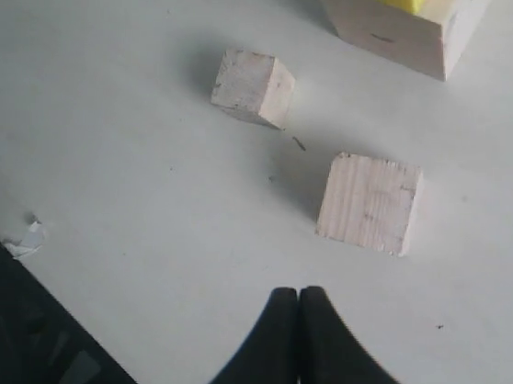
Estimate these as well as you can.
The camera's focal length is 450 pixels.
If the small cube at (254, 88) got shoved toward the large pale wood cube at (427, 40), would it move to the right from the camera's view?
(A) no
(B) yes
(B)
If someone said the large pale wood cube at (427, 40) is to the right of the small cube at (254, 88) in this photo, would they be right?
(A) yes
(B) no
(A)
